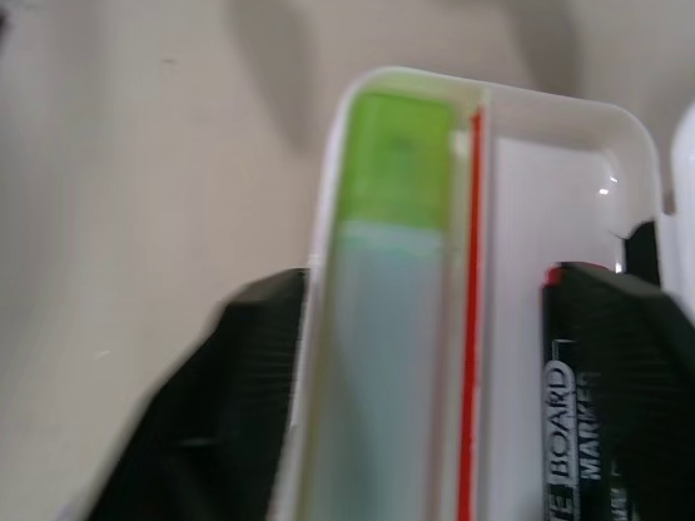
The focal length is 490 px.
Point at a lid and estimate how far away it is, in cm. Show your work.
Location: (396, 170)
Opposite edges: (345, 155), (449, 165)
Span in pixels = √((449 − 345)² + (165 − 155)²) = 104 px
Physical span ≈ 2.9 cm
Depth = focal length × physical span ÷ span in pixels = 490 × 2.9 ÷ 104 = 13.7 cm
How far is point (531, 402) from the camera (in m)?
0.122
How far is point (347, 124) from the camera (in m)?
0.139
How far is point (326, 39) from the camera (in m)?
0.151
